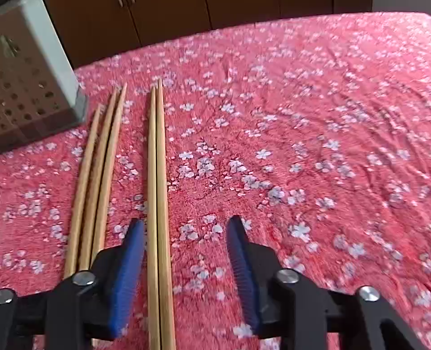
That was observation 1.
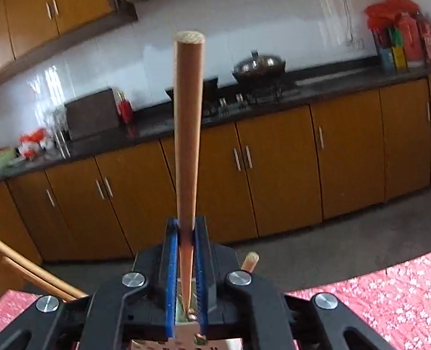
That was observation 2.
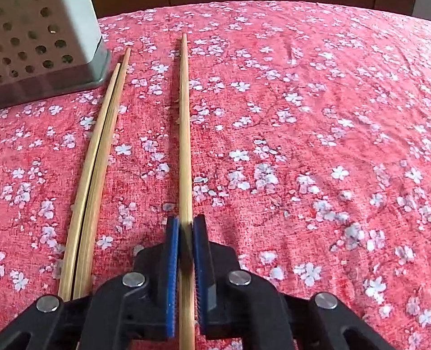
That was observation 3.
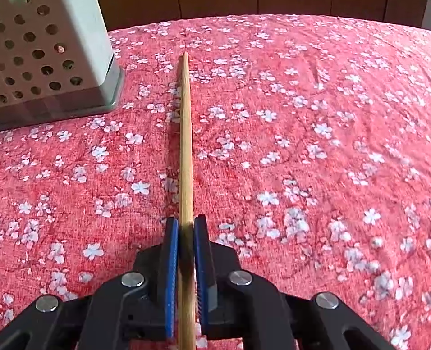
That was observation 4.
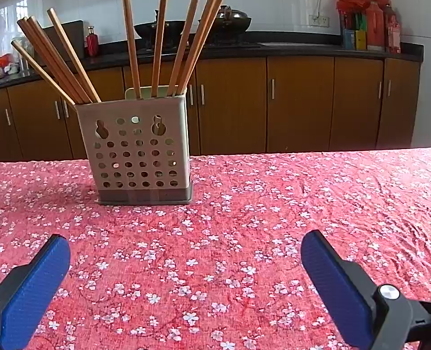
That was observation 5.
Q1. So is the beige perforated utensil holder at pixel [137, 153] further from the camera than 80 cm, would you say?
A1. no

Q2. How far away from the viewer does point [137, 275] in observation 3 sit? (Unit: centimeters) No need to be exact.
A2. 8

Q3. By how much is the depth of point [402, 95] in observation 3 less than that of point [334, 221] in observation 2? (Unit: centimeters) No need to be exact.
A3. 136

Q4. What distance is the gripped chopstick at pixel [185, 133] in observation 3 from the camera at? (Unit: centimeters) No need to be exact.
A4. 16

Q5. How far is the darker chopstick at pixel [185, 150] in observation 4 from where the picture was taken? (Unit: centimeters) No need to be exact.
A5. 15

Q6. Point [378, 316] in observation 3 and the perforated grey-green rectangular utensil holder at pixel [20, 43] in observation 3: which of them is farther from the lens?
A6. perforated grey-green rectangular utensil holder at pixel [20, 43] in observation 3

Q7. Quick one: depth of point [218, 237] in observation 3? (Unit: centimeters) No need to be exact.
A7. 13

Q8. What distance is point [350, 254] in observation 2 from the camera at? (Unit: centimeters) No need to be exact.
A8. 125

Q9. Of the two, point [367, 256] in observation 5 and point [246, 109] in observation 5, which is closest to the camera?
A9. point [367, 256] in observation 5

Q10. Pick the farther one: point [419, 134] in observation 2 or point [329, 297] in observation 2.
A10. point [419, 134] in observation 2

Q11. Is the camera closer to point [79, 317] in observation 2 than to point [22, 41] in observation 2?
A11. yes

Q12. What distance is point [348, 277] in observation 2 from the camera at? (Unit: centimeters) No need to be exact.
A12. 112

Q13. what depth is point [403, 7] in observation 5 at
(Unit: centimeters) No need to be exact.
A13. 140

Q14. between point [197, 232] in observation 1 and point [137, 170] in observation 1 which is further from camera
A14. point [137, 170] in observation 1

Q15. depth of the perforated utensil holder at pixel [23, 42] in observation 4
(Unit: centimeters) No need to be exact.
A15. 13

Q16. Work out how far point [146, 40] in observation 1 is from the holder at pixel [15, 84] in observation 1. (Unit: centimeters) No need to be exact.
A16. 122

